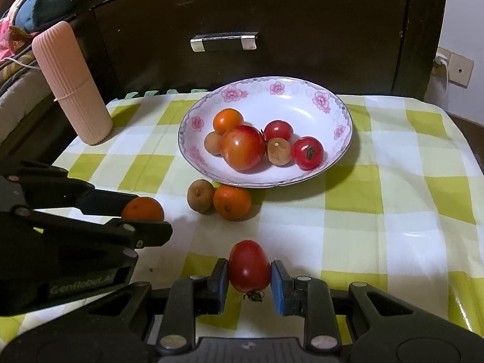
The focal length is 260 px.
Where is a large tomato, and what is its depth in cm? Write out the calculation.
Pixel: (243, 149)
Endpoints: (224, 159), (262, 138)
Span in pixels = sqrt((262 - 224)^2 + (159 - 138)^2) = 43 px
Real span: about 4.1 cm
Depth = focal length * real span / span in pixels = 260 * 4.1 / 43 = 24.8 cm
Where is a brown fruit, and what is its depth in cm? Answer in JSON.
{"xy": [200, 195], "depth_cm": 22.6}
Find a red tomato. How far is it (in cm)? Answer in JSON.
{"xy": [248, 266], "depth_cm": 13.8}
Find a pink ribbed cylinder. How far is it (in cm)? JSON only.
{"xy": [70, 84], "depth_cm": 24.4}
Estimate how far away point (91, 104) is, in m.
0.286
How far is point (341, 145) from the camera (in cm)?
22.9
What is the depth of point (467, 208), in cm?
19.4
